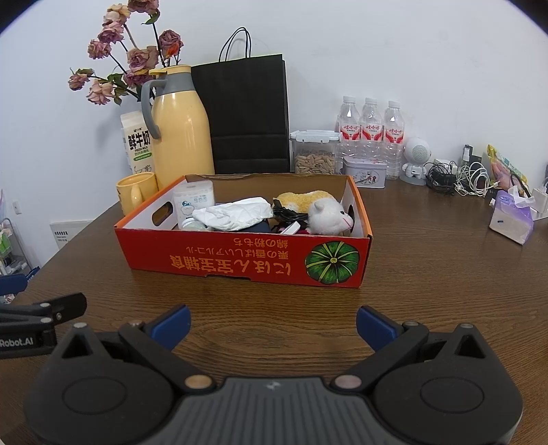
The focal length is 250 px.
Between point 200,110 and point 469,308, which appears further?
point 200,110

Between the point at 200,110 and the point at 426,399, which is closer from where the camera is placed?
the point at 426,399

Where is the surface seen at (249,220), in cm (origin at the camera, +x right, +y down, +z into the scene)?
(-3.4, -3.6, 34.1)

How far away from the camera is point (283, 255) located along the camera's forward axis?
27.8 cm

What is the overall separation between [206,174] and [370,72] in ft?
1.719

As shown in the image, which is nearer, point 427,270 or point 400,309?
point 400,309

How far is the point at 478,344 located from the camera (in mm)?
60

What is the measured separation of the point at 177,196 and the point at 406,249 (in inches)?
14.21

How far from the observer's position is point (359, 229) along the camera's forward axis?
0.302 m

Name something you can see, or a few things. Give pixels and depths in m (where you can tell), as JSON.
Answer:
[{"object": "black paper bag", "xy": [248, 116], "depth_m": 0.557}, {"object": "purple tissue pack", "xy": [512, 220]}, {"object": "red cardboard box", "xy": [239, 258], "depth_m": 0.290}, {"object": "yellow plush", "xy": [303, 198], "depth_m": 0.390}, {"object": "white cylindrical pack", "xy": [193, 202], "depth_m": 0.369}, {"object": "black cable", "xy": [289, 214]}]

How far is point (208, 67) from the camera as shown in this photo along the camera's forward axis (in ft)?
1.658

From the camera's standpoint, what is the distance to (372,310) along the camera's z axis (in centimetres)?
12.6

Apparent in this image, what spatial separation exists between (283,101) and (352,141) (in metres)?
0.214

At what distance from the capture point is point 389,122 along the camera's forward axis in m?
0.583

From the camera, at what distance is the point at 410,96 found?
55.8cm

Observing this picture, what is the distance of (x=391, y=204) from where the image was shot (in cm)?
50.4

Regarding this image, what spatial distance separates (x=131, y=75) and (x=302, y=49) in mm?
444

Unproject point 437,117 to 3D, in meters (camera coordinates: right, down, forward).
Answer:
(0.489, -0.388, 0.574)
